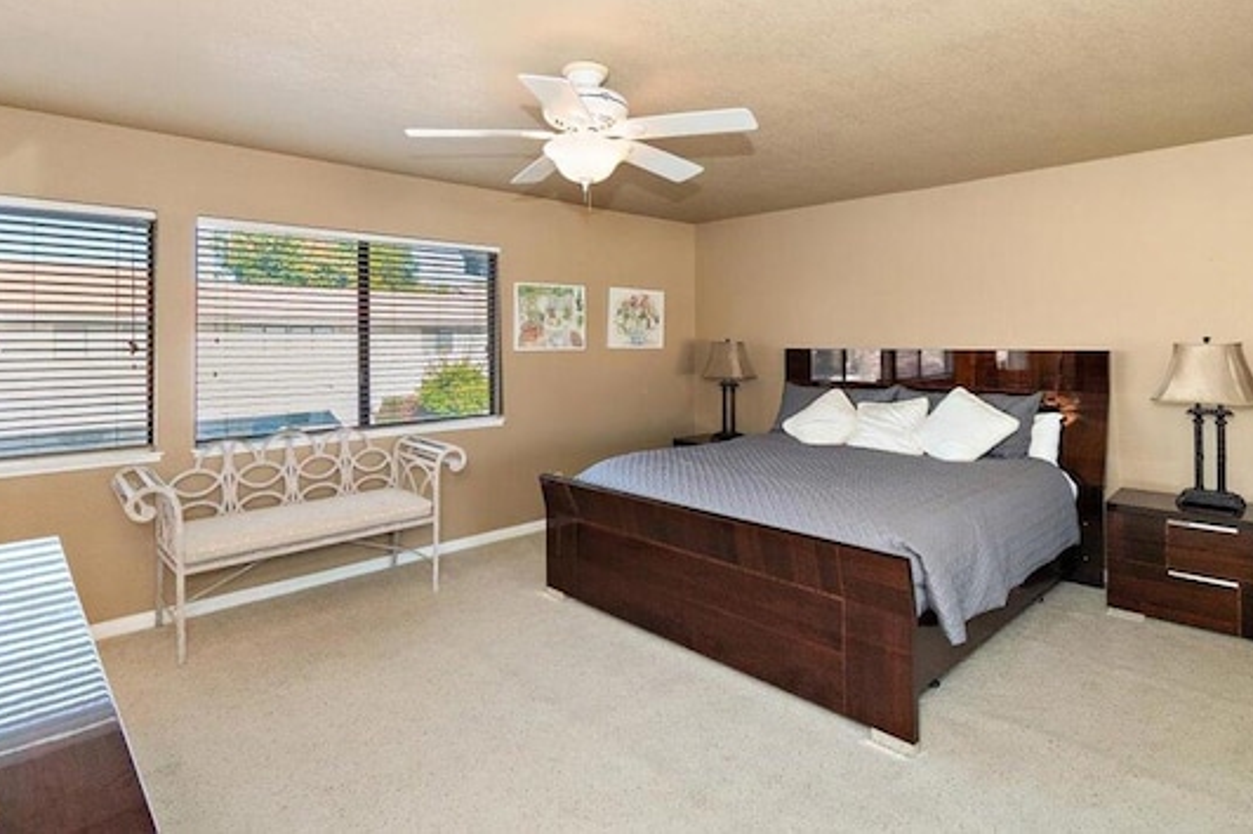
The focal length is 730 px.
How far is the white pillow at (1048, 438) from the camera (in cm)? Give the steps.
Opposite edges: (1050, 411), (1042, 460)
True size ≈ 28.9 cm
Size in pixels = √((1050 - 1042)² + (460 - 411)²) = 50 px
Depth = focal length × true size / size in pixels = 730 × 28.9 / 50 = 421.9 cm
